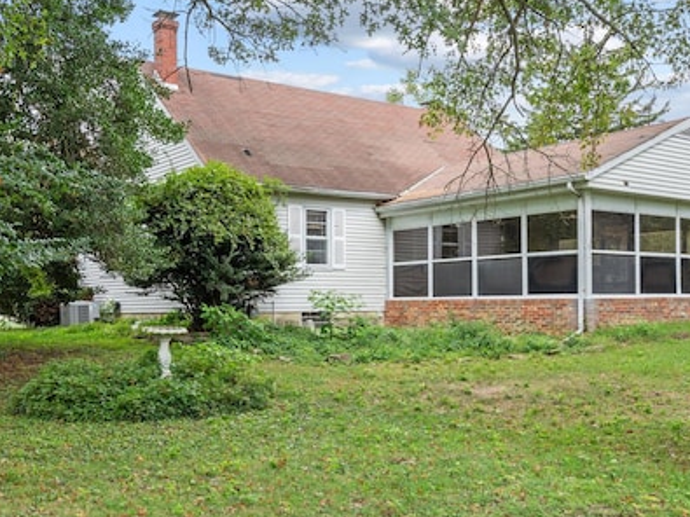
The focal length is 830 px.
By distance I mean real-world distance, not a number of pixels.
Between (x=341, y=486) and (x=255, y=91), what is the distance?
645 inches

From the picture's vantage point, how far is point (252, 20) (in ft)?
20.8

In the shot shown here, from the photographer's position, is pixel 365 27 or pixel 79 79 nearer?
pixel 365 27

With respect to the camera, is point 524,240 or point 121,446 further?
point 524,240

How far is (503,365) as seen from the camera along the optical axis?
38.5 ft

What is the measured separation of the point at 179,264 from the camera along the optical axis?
558 inches

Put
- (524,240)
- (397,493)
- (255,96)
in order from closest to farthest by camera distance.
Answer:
(397,493), (524,240), (255,96)

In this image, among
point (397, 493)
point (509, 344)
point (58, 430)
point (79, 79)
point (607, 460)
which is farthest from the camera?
point (509, 344)

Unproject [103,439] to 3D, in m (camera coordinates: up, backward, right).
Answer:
(-1.51, -6.98, -2.02)

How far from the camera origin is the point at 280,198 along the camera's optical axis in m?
16.6

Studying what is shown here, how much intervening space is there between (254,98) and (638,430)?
1496 centimetres

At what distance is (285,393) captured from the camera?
9.14 meters

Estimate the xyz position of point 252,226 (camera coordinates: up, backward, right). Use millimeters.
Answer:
(558, -14260, -1592)

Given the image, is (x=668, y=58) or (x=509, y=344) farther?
(x=509, y=344)

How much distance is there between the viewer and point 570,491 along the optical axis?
5.19m

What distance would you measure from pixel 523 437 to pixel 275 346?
21.9ft

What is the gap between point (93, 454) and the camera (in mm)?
6392

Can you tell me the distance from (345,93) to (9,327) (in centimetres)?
1069

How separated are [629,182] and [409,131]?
7.82m

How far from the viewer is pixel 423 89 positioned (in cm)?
632

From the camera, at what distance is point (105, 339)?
1546 centimetres

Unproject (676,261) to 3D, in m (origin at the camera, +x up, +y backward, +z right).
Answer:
(-0.04, -16.73, 6.56)

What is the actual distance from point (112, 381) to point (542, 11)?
5662 millimetres
